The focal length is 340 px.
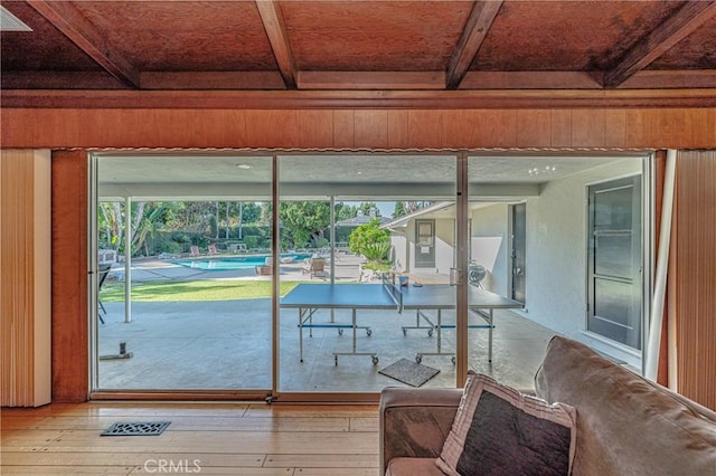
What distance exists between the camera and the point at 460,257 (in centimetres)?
285

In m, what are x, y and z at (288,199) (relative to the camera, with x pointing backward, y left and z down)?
(-3.13, 0.64, -0.36)

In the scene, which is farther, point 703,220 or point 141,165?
point 141,165

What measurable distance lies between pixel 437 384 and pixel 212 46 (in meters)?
3.30

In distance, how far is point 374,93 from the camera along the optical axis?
263 cm

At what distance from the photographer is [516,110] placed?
265 centimetres

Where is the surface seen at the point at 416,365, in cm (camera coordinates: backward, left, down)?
(-353, -61, 133)

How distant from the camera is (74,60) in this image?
95.7 inches

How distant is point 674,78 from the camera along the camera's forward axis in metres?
2.54

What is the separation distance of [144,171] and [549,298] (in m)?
5.04

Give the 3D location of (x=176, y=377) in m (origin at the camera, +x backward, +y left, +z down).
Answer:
(-3.24, 1.73, 1.33)

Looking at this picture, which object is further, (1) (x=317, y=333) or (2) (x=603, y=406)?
(1) (x=317, y=333)

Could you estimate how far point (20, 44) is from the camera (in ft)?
7.27

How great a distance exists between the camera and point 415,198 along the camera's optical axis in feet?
11.9

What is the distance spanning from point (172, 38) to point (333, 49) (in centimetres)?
102

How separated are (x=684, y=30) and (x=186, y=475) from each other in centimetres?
378

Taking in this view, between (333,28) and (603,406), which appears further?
(333,28)

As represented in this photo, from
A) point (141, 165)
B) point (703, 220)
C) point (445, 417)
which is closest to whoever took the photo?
point (445, 417)

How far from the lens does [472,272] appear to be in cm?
304

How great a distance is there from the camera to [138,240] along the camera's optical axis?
3.47m

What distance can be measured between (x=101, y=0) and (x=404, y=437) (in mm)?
2654

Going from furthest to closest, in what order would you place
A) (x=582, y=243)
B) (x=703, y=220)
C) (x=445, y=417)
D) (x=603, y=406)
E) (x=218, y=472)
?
1. (x=582, y=243)
2. (x=703, y=220)
3. (x=218, y=472)
4. (x=445, y=417)
5. (x=603, y=406)

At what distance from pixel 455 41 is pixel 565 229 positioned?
3.21 meters
